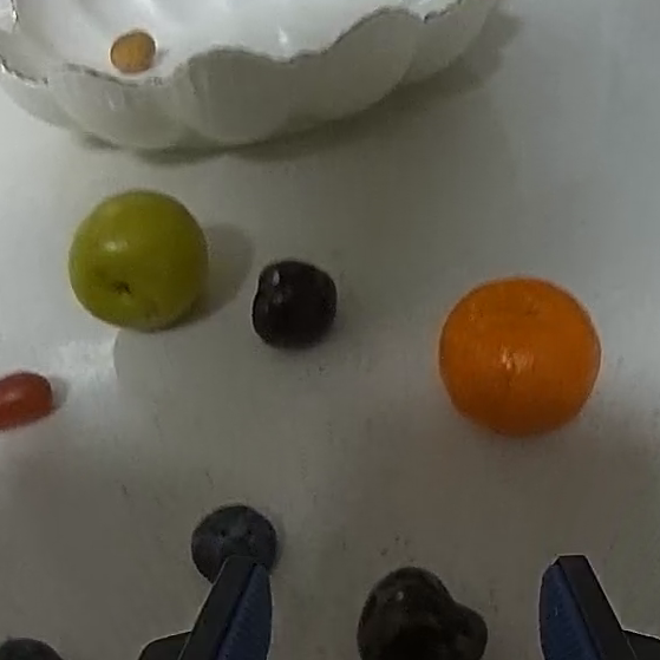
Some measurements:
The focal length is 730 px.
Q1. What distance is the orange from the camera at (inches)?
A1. 7.4

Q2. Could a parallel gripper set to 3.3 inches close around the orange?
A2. Yes.

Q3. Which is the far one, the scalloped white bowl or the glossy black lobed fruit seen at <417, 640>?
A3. scalloped white bowl

